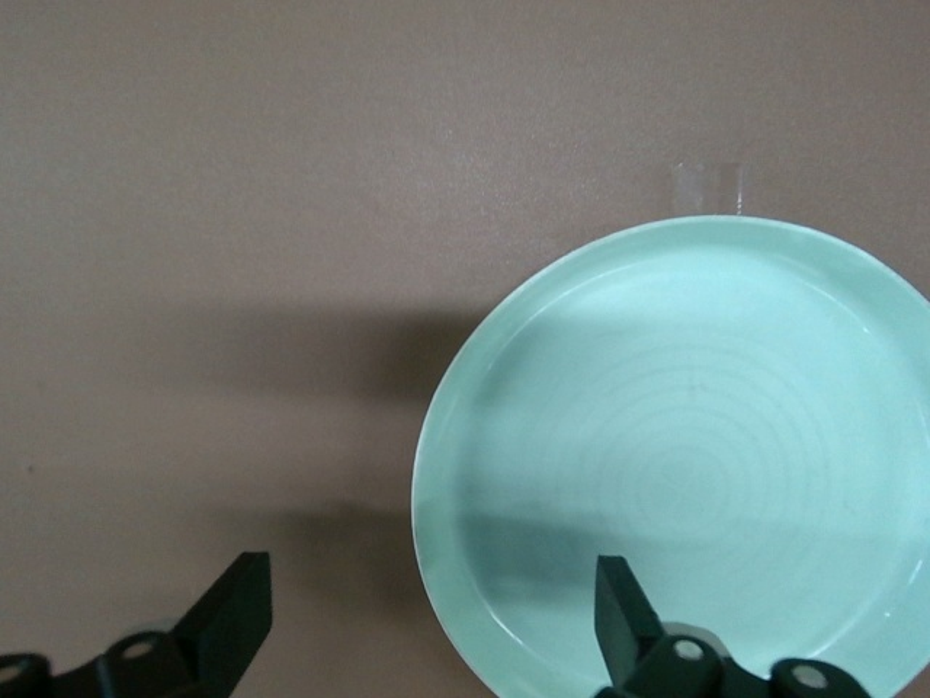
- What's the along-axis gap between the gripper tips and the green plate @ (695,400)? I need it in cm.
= 2.9
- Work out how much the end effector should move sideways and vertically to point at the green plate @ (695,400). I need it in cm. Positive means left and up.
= (-8.6, +4.5)
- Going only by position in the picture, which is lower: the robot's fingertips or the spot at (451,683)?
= the spot at (451,683)
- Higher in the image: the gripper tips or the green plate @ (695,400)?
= the green plate @ (695,400)
